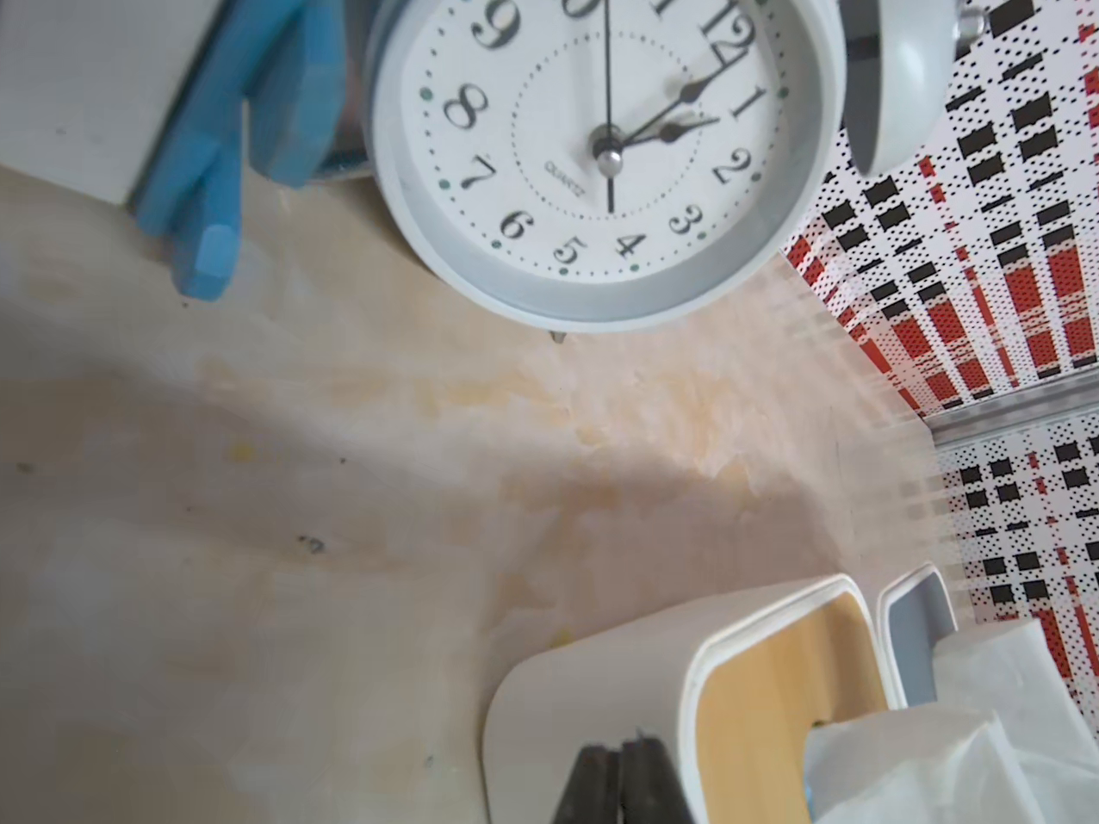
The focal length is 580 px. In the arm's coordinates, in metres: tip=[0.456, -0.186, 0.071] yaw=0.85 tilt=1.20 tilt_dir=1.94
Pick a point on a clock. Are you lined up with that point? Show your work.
Clock: pixel (604, 90)
Going straight down, the gripper lands at: (416, 782)
Gap right in the picture ≈ -0.027 m (measured in the arm's xy plane; from this camera angle, the point appears right of the landing spot)
Gap up in the picture ≈ 0.121 m
Picture right, in the arm's axes = (cos(yaw), sin(yaw)) = (cos(0.85), sin(0.85)) = (0.660, 0.751)
Picture up, in the arm's axes = (-sin(yaw), cos(yaw)) = (-0.751, 0.660)
Move = gap right × picture right + gap up × picture up = -0.027 × (0.660, 0.751) + 0.121 × (-0.751, 0.660) = (-0.109, 0.060) m
Target = tip + move = (0.456, -0.186) + (-0.109, 0.060) = (0.347, -0.126) m
Distance to move = √((-0.109)² + 0.060²) = 0.124 m
Lined up (within 0.02 m)? 0.124 ≥ 0.02, so no
